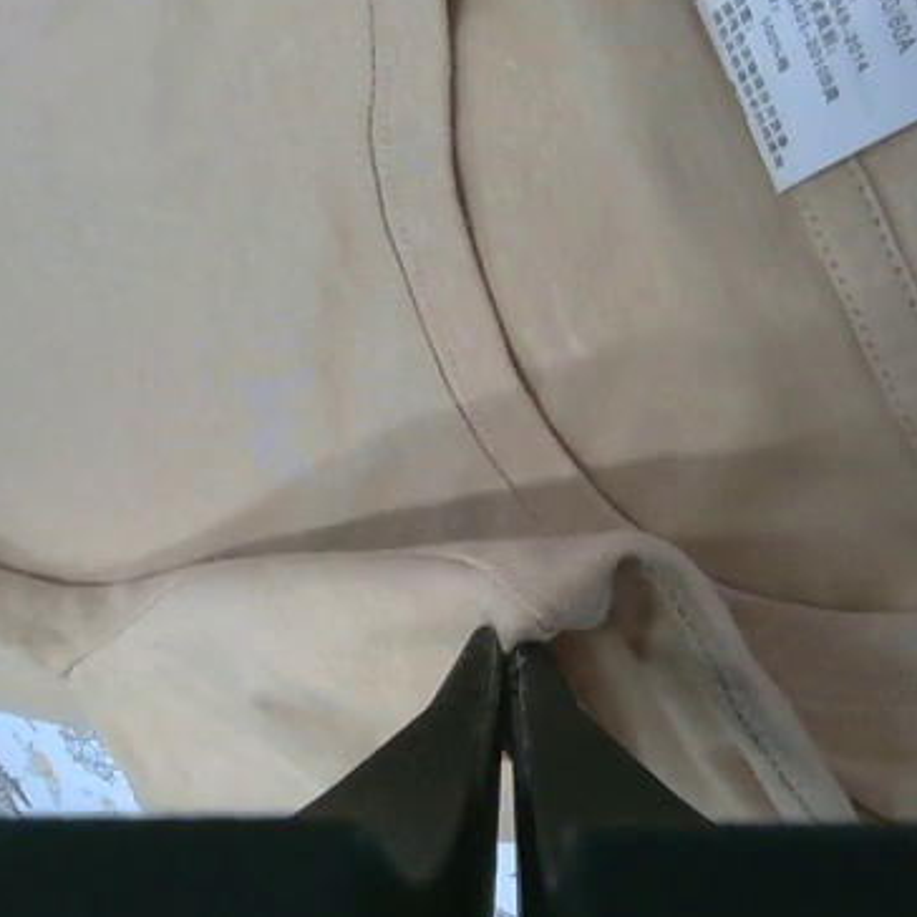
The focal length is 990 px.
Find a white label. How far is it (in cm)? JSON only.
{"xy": [814, 23], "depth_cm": 14.2}
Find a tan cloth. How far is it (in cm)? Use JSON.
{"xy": [167, 376], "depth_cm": 25.7}
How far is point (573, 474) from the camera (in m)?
0.198
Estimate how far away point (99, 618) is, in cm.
31.2
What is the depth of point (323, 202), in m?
0.205
